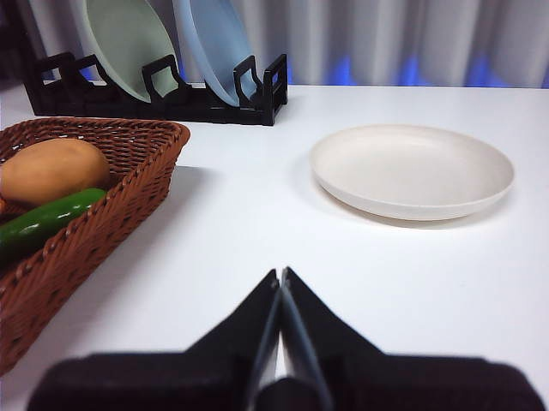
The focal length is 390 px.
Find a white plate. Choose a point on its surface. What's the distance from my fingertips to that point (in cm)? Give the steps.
Where the fingertips would meet: pixel (281, 278), depth ≈ 13.4 cm
White plate: pixel (397, 171), depth ≈ 42.6 cm
Forward = object depth - fingertip depth = 42.6 - 13.4 = 29.2 cm
Right of the fingertips ≈ 12.8 cm
Down from the fingertips ≈ -6.2 cm
Total distance = √(forward² + right² + down²) = √(29.2² + 12.8² + (-6.2)²) = 32.5 cm
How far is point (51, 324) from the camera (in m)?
0.264
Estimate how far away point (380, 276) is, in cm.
29.4
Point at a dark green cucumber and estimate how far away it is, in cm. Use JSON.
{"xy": [23, 235], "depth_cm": 28.4}
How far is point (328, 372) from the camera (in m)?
0.070
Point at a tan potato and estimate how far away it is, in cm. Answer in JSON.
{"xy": [54, 169], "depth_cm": 31.3}
